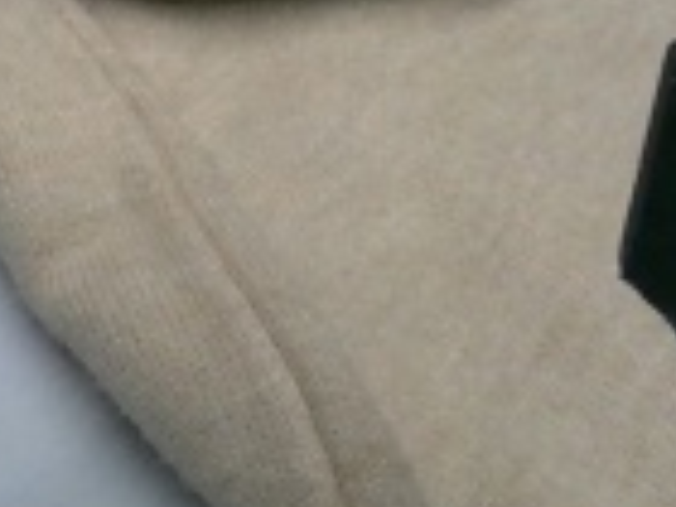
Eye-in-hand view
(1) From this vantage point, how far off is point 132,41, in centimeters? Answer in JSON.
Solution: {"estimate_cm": 18.0}
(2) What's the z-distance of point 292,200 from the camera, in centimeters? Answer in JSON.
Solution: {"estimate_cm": 16.4}
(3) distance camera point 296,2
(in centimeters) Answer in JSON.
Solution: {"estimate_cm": 19.7}
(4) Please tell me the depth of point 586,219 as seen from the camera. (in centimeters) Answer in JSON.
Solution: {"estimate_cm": 17.6}
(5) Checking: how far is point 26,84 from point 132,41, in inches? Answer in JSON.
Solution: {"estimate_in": 1.0}
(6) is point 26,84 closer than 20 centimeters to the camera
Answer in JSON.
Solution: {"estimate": true}
